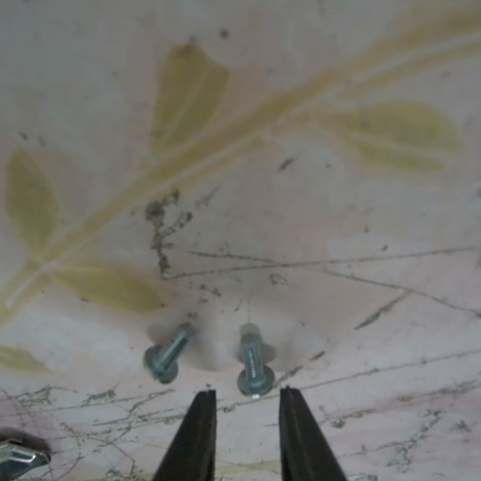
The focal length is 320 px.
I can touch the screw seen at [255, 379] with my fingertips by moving 0.2 cm right, 0.9 cm up and 0.3 cm forward.
